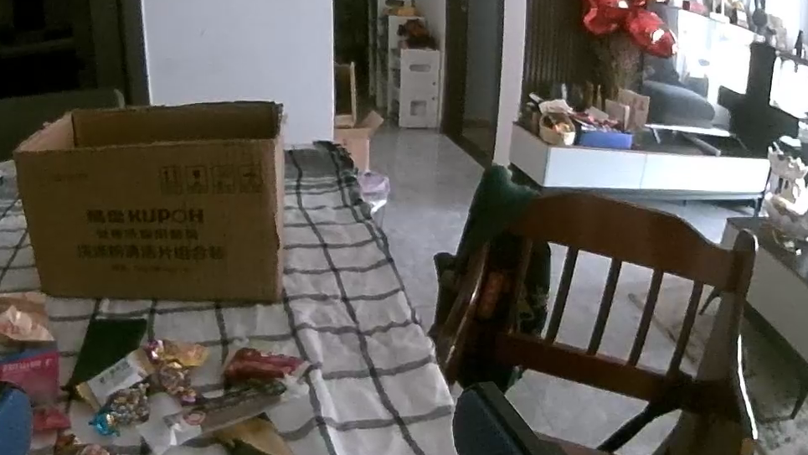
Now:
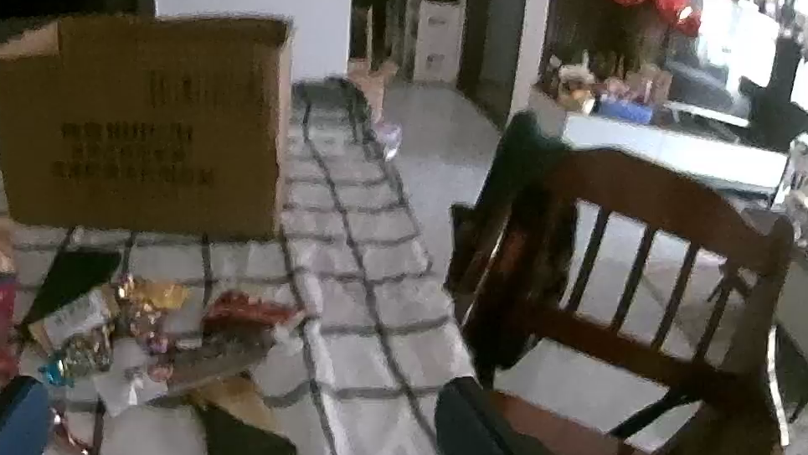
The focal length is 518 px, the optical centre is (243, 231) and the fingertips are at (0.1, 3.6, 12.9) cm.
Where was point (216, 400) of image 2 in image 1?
[241, 437]
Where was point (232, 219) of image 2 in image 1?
[240, 287]
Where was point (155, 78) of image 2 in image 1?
[168, 169]
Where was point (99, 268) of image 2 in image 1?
[130, 334]
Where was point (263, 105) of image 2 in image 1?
[263, 188]
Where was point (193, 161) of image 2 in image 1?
[204, 239]
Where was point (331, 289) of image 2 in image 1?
[329, 341]
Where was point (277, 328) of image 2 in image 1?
[286, 376]
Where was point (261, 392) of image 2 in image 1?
[277, 429]
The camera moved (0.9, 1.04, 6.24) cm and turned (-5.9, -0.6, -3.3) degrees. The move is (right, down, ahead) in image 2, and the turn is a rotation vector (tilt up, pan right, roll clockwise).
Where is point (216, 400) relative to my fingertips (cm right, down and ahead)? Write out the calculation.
In image 1: (241, 437)
Lens distortion: too large to triangulate
Depth by eye ~ 25.9 cm
Right of the camera ~ -1.4 cm
Down from the camera ~ 8.8 cm
Offset = (right, down, depth) - fingertips = (-1.4, 8.8, 25.9) - (0.1, 3.6, 12.9) = (-1.5, 5.2, 13.0) cm
Would the fingertips close on that exact spot? no
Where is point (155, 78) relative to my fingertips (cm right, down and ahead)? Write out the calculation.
In image 1: (168, 169)
Lens distortion: too large to triangulate
Depth by eye ~ 33.7 cm
Right of the camera ~ -6.0 cm
Down from the camera ~ -10.4 cm
Offset = (right, down, depth) - fingertips = (-6.0, -10.4, 33.7) - (0.1, 3.6, 12.9) = (-6.1, -14.0, 20.8) cm
Would the fingertips close on that exact spot? no
